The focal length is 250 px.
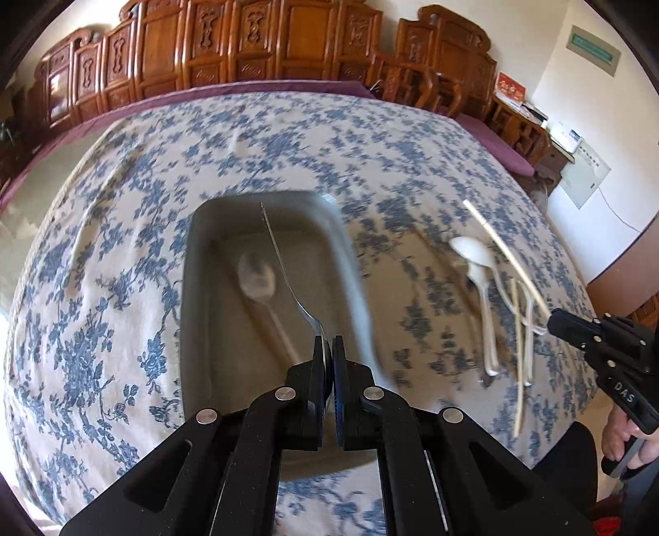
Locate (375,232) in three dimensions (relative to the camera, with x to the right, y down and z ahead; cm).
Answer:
(5.2, -5.3, 27.3)

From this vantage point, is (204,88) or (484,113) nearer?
(204,88)

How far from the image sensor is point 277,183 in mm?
292

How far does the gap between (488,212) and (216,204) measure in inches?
15.59

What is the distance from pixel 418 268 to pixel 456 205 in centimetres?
15.9

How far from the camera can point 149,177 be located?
0.871 feet

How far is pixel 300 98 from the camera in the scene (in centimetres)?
47.6

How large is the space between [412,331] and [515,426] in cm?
16.2

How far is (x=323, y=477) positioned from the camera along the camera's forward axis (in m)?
0.14

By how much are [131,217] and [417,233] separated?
35.1 cm

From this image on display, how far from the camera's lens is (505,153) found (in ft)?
2.73

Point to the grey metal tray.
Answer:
(193, 297)

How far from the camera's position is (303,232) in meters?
0.25

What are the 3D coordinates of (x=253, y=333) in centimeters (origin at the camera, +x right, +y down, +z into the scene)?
(-6.0, 4.2, 19.3)

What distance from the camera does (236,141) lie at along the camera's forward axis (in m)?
0.34

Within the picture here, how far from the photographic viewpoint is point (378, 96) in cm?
88.6

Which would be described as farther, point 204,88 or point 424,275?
point 204,88

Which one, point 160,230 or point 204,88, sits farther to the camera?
point 204,88
